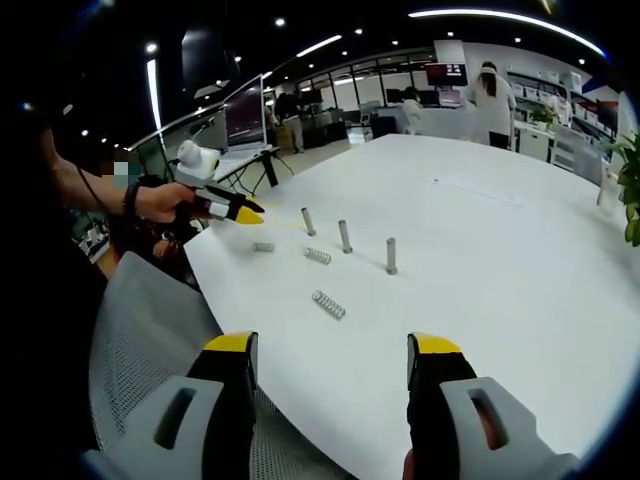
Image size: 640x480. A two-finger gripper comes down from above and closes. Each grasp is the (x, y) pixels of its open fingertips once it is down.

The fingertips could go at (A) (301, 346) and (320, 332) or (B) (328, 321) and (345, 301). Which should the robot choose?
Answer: B

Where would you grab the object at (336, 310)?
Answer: [[324, 315], [341, 302]]

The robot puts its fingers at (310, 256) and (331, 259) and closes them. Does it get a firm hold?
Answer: No

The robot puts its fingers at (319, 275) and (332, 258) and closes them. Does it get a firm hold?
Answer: No

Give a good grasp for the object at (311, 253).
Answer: [[313, 265], [327, 250]]

